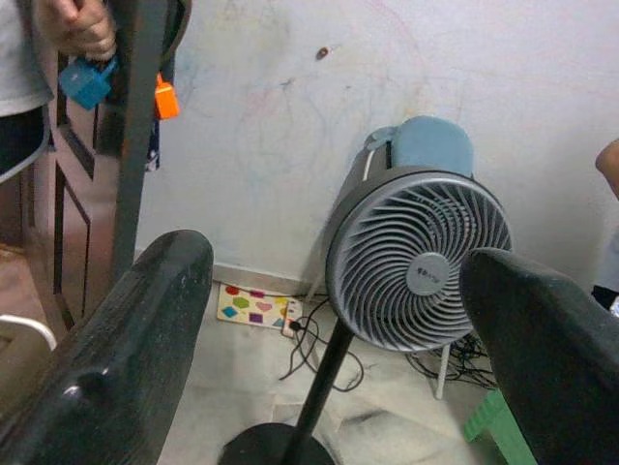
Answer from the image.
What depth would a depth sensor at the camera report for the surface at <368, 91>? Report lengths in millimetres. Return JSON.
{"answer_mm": 1212}
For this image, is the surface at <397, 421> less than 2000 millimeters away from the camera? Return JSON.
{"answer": true}
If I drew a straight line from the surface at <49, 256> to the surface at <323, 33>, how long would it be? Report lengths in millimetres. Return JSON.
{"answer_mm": 937}
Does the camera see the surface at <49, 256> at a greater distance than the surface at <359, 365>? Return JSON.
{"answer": false}
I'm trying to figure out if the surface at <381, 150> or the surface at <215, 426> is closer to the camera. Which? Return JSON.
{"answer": "surface at <215, 426>"}
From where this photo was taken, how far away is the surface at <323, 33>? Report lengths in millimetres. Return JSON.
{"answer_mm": 1120}
